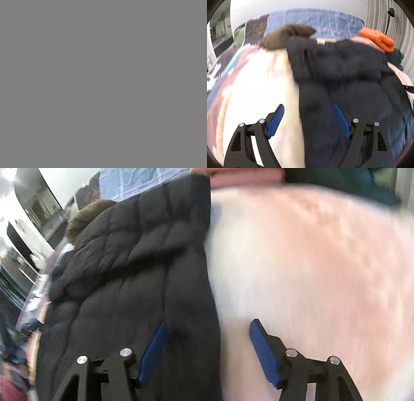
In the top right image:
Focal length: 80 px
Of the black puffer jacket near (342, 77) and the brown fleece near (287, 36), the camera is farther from the brown fleece.
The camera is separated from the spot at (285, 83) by 18.9cm.
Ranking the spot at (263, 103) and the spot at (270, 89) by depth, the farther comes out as the spot at (270, 89).
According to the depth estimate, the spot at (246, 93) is 17.7cm from the camera.
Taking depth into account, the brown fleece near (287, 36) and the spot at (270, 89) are 25.7cm apart.
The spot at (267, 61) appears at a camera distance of 28.1cm.
